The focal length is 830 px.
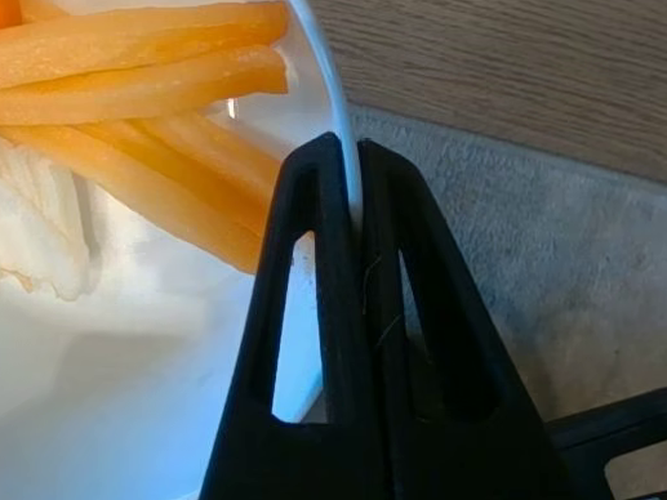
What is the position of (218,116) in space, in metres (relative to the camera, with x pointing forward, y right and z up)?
(0.144, -0.021, 0.024)

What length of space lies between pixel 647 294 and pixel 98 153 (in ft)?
2.38

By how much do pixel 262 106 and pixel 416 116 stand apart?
62.0cm

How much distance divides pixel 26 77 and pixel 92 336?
0.178ft

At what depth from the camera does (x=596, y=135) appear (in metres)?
0.74

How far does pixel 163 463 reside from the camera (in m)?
0.14

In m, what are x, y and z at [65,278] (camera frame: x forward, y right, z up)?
(0.158, -0.052, -0.006)

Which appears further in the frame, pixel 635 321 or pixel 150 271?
pixel 635 321

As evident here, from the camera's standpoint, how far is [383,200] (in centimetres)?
11.2

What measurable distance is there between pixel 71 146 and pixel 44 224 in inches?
0.73

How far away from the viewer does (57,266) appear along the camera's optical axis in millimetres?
157

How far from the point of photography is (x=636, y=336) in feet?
2.62

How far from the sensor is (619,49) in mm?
717

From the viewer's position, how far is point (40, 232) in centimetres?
15.3

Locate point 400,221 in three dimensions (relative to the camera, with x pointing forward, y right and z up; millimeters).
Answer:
(113, 9, 4)

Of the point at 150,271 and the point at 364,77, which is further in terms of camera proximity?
the point at 364,77

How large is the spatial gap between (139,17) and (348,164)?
0.160 ft

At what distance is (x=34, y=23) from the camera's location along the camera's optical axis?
0.13 meters

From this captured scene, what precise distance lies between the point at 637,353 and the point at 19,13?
29.86 inches

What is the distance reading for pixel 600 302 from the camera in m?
0.79
